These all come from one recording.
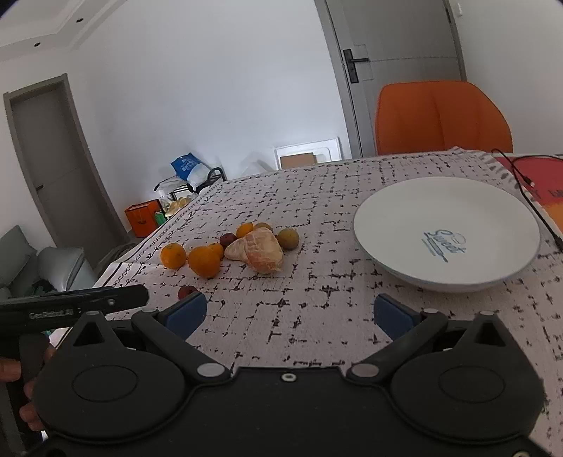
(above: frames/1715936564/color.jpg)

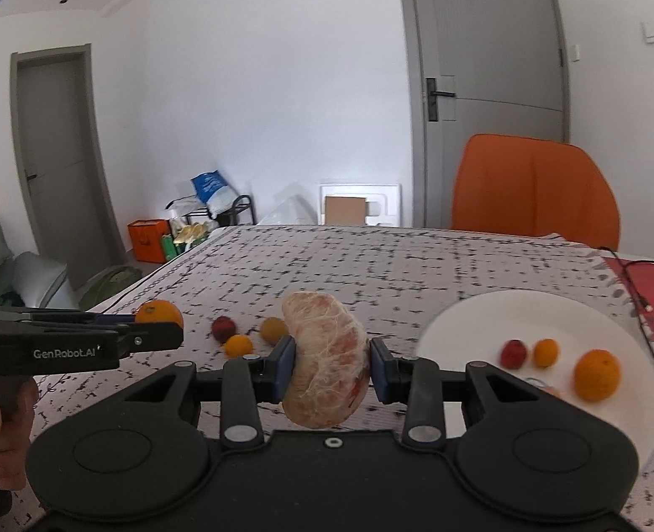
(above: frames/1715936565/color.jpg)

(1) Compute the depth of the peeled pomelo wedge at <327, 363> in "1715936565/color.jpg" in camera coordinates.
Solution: Approximately 0.12 metres.
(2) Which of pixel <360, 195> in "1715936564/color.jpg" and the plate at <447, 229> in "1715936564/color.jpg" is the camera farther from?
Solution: Pixel <360, 195> in "1715936564/color.jpg" is deeper.
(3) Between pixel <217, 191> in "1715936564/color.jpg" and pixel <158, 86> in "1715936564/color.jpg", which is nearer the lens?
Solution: Pixel <217, 191> in "1715936564/color.jpg" is nearer.
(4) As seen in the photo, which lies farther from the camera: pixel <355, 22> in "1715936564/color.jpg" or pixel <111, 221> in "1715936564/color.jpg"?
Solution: Pixel <111, 221> in "1715936564/color.jpg" is deeper.
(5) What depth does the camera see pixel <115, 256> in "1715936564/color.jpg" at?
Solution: Maybe 2.26 metres.
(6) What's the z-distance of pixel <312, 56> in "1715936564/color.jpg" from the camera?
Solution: It's roughly 1.42 metres from the lens.
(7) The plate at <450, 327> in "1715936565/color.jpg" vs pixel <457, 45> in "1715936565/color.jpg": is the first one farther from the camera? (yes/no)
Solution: no
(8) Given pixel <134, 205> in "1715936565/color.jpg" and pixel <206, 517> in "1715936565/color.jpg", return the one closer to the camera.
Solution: Pixel <206, 517> in "1715936565/color.jpg" is closest.
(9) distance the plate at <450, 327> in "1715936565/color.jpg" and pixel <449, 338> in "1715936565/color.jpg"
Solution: Just about 0.01 metres.
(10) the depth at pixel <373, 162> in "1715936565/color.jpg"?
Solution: 1.64 metres.
